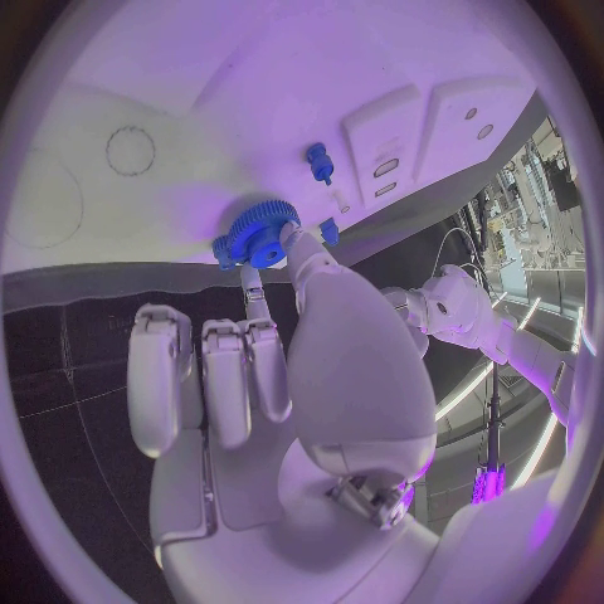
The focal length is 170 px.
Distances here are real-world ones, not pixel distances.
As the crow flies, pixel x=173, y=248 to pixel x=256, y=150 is 3.9 inches.
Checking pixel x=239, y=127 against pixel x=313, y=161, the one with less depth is pixel x=239, y=127.
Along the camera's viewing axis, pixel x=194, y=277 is 7.7 inches out.
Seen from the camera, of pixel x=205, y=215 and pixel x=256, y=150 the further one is pixel x=205, y=215.
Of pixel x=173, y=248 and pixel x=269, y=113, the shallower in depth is pixel x=269, y=113.
